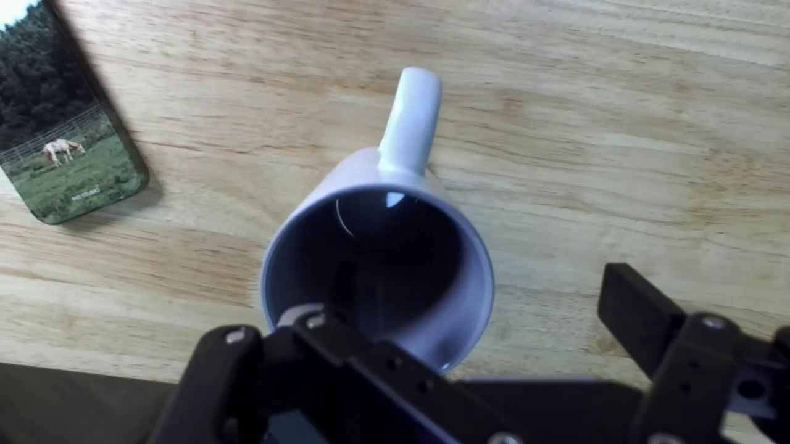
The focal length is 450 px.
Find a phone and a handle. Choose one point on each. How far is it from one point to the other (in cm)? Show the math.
Phone: pixel (75, 170), depth: about 26.5 cm
Handle: pixel (407, 140), depth: about 16.6 cm
Difference across the image: about 19.2 cm
Depth difference = 26.5 - 16.6 = 9.9 cm
Total distance = sqrt(difference across the image^2 + depth difference^2) = sqrt(19.2^2 + 9.9^2) = 21.6 cm
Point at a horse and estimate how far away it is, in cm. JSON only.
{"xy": [62, 145], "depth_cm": 26.0}
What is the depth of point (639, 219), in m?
0.291
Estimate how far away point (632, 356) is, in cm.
13.9
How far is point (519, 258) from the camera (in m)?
0.299
